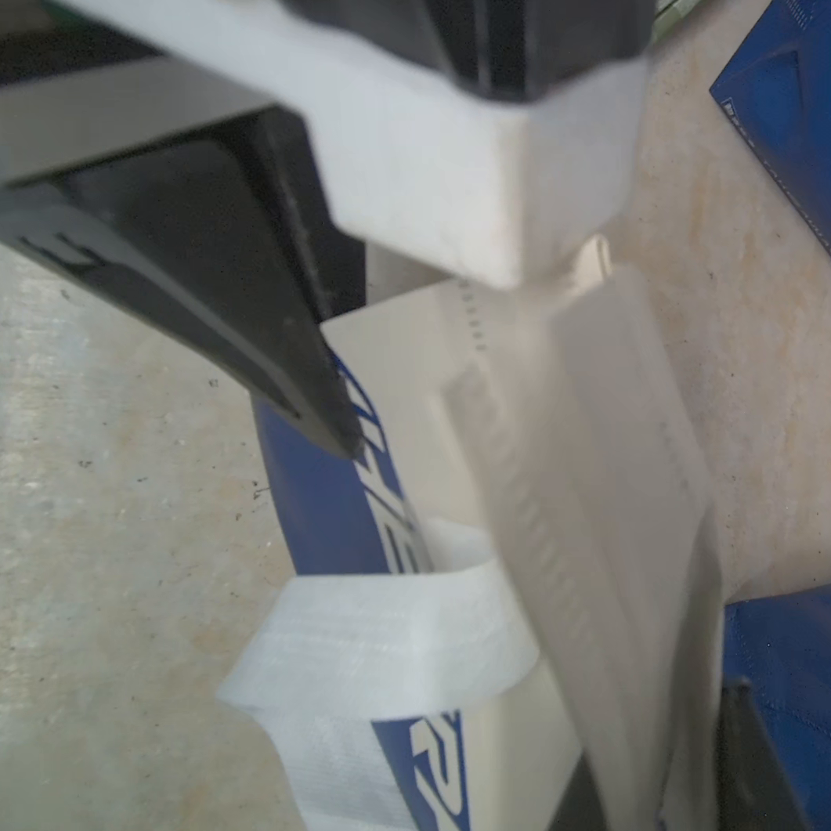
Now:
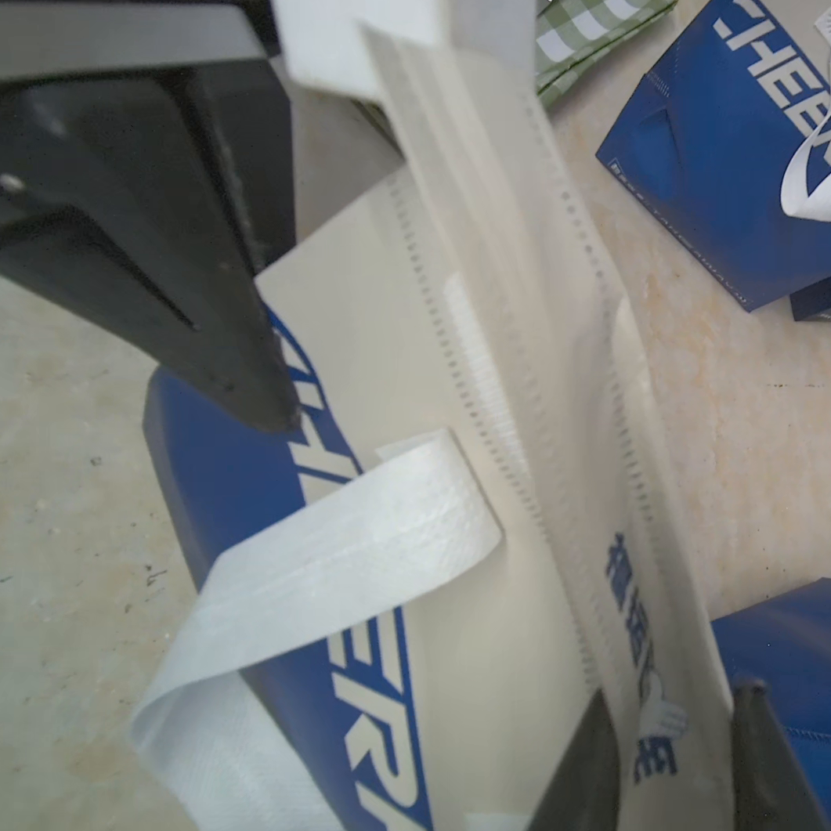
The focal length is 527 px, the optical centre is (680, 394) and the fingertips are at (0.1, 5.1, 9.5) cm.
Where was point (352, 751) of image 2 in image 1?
[415, 741]
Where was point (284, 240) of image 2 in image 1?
[353, 288]
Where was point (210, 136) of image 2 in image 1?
[275, 188]
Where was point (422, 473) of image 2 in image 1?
[470, 594]
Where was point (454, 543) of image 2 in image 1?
[489, 668]
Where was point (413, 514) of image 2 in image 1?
[453, 633]
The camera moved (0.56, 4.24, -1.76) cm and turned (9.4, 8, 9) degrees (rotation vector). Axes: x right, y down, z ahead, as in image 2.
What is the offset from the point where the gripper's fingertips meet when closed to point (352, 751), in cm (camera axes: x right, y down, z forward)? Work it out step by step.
Match in image 1: (415, 741)
Lens distortion: small
With the camera's turn undone = (415, 741) rotated by (-9.4, -8, -9) degrees = (346, 977)
Shift in y = 977 − 751 = 226 px
Pixels from centre = 977 − 394 = 583 px
Depth = (focal length × move down − pixels from centre × move ahead) / shift = (527 × 4.24 − 583 × (-1.76)) / 226 = (2234.48 − (-1026.08)) / 226 = 3260.56 / 226 = 14.4 cm
Right of the camera ≈ -9.0 cm
Down from the camera ≈ 9.1 cm
From the fingertips = (right, down, depth) − fingertips = (-9.0, 9.1, 14.4) − (0.1, 5.1, 9.5) = (-9.1, 4.0, 4.9) cm
Between the fingers? no
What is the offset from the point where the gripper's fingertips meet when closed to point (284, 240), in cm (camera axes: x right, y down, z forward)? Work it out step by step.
Match in image 1: (353, 288)
Lens distortion: small
With the camera's turn undone = (353, 288) rotated by (-9.4, -8, -9) degrees = (238, 432)
Shift in y = 432 − 240 = 192 px
Pixels from centre = 432 − 394 = 38 px
Depth = (focal length × move down − pixels from centre × move ahead) / shift = (527 × 4.24 − 38 × (-1.76)) / 192 = (2234.48 − (-66.88)) / 192 = 2301.36 / 192 = 12.0 cm
Right of the camera ≈ -9.0 cm
Down from the camera ≈ -3.3 cm
From the fingertips = (right, down, depth) − fingertips = (-9.0, -3.3, 12.0) − (0.1, 5.1, 9.5) = (-9.1, -8.4, 2.5) cm
Between the fingers? no
